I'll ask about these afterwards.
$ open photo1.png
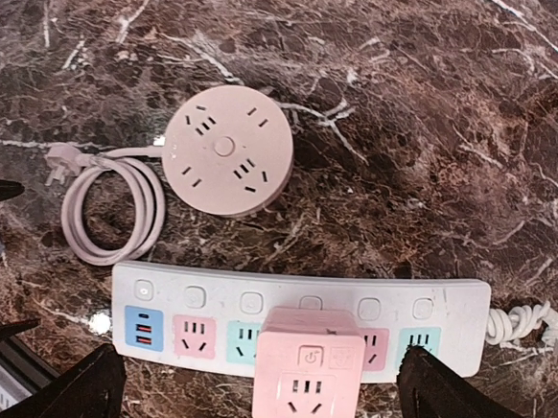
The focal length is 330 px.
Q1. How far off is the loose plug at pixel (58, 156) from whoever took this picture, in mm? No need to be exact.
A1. 239 mm

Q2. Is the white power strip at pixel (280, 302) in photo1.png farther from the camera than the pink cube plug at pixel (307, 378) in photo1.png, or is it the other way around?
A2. the white power strip

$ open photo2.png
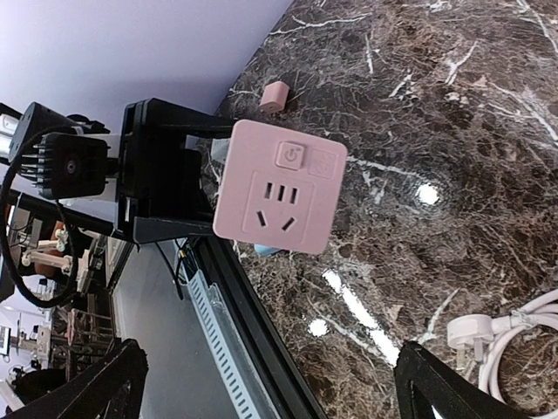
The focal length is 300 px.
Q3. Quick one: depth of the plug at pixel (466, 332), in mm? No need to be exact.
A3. 167 mm

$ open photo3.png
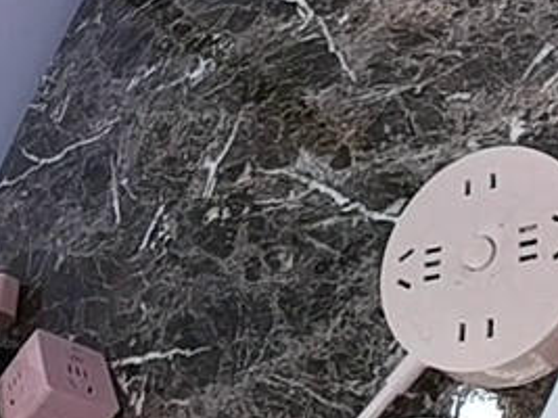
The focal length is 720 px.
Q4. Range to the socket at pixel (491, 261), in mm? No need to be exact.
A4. 280 mm

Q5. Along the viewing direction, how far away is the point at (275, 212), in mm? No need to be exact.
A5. 441 mm

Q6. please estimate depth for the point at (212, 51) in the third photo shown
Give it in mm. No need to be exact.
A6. 594 mm

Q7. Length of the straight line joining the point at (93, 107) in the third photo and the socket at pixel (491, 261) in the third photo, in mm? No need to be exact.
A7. 542 mm

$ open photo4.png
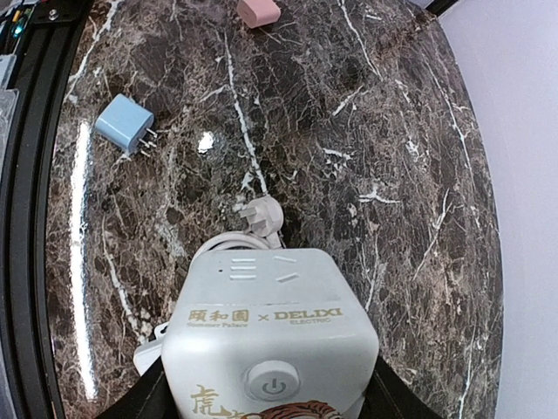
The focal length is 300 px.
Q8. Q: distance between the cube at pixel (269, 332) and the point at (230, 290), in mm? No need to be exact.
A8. 21 mm

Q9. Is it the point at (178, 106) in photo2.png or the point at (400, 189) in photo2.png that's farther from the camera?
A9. the point at (400, 189) in photo2.png

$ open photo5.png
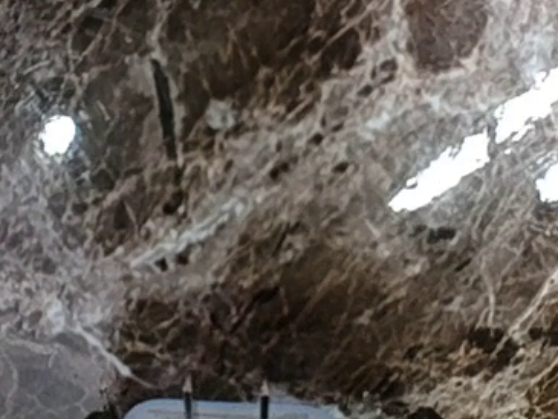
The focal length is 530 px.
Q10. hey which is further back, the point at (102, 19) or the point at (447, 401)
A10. the point at (447, 401)

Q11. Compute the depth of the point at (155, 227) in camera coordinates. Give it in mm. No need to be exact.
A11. 91 mm

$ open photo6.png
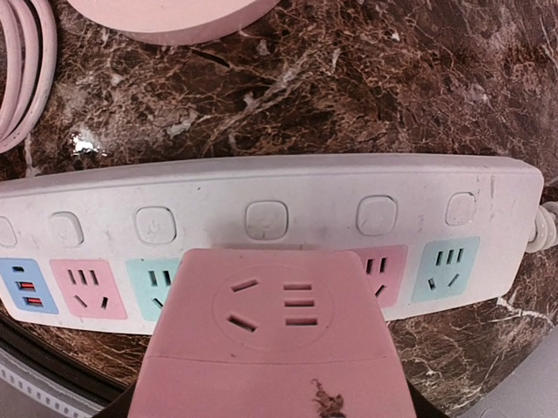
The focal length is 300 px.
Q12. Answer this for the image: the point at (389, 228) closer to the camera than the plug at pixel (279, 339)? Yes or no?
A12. no

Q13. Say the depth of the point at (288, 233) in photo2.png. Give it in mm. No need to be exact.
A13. 148 mm

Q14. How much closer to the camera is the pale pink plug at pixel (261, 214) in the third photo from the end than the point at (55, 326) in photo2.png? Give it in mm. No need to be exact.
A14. 2226 mm

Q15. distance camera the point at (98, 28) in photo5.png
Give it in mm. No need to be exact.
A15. 80 mm

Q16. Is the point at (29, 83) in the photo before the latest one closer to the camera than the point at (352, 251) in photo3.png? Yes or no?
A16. yes

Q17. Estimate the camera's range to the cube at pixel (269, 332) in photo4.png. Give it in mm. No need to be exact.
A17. 65 mm

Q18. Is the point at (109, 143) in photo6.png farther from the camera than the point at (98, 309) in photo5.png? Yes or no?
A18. yes

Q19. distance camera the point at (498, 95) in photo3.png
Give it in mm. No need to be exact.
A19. 352 mm

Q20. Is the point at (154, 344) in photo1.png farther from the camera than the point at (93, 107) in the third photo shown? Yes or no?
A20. no

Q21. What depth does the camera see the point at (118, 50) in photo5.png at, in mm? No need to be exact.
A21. 82 mm

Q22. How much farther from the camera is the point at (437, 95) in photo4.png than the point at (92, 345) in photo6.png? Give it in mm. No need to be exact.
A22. 296 mm

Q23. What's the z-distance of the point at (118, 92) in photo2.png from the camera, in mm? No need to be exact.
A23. 583 mm

